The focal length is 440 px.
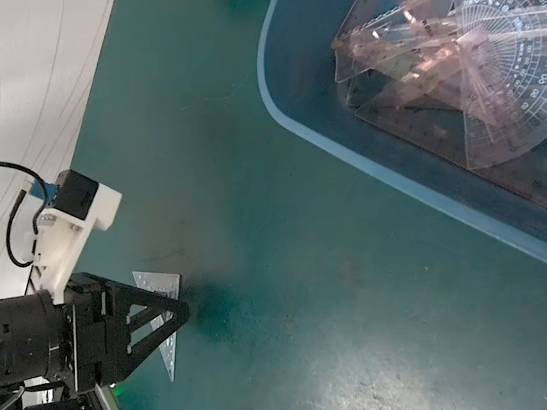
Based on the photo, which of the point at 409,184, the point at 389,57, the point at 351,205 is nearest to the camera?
the point at 409,184

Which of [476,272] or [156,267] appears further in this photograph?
[156,267]

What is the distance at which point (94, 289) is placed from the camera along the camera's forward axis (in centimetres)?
30.2

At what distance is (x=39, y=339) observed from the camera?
0.28 meters

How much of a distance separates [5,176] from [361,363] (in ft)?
1.89

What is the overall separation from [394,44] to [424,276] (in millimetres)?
123

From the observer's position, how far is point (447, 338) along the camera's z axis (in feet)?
0.76

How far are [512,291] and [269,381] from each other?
0.17m

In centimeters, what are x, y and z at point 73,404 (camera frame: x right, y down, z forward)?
(-22.1, 20.6, 46.4)

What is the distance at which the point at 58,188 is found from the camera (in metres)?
0.31

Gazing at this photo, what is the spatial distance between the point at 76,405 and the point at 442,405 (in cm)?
40.0

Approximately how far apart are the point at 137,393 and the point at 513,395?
334 millimetres

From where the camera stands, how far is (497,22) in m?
0.22

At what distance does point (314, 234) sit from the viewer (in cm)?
29.8

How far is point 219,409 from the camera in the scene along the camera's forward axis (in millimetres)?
336

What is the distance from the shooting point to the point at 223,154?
37.9 centimetres

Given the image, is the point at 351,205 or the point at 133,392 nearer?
the point at 351,205

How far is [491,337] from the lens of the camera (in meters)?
0.22

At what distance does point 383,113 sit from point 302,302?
4.92 inches

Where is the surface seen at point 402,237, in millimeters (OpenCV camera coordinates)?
(73, 18, 256)

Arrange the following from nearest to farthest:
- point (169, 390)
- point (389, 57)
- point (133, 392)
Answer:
1. point (389, 57)
2. point (169, 390)
3. point (133, 392)

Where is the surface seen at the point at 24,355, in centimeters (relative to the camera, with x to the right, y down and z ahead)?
(-16.5, 9.3, 27.6)

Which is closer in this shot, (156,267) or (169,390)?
(169,390)
